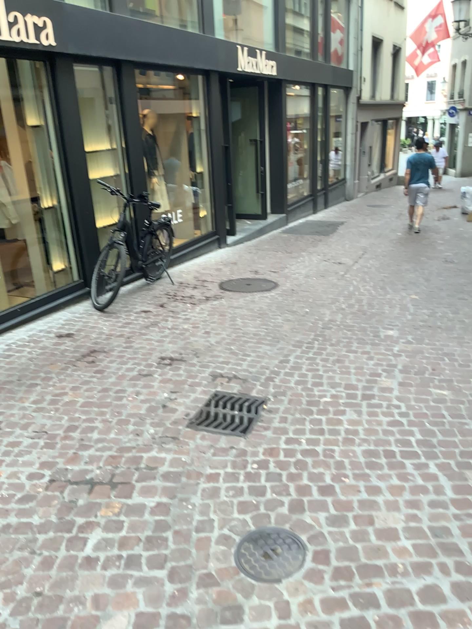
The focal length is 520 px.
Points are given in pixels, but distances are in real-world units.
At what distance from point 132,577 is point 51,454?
1049 millimetres

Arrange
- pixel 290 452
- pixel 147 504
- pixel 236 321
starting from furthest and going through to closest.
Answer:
1. pixel 236 321
2. pixel 290 452
3. pixel 147 504

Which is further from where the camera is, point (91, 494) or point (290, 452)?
point (290, 452)

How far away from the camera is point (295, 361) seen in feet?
13.0

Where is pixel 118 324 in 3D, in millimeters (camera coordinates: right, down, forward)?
(-1083, 155, 4852)

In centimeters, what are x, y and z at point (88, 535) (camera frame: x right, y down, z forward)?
(-62, 97, 223)

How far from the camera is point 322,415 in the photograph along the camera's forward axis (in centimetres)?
315

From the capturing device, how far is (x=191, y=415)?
3227 mm

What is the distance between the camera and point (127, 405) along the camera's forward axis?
132 inches

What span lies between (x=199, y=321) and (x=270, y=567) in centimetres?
299

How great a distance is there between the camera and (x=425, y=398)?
129 inches

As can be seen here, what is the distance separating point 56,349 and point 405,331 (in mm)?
2913

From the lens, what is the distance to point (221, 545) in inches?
84.6

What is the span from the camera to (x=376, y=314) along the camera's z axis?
16.0ft

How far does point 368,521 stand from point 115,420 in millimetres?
1614

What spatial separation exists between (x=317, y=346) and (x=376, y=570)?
7.67 feet

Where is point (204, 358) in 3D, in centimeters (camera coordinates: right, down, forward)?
(-24, 40, 405)

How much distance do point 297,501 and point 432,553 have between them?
1.97 feet

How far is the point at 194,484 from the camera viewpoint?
2.55m

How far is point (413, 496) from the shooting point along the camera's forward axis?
7.79 ft

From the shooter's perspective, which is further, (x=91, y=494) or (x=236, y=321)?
(x=236, y=321)

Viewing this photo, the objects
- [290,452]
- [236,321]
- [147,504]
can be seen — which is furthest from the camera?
[236,321]

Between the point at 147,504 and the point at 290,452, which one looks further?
the point at 290,452
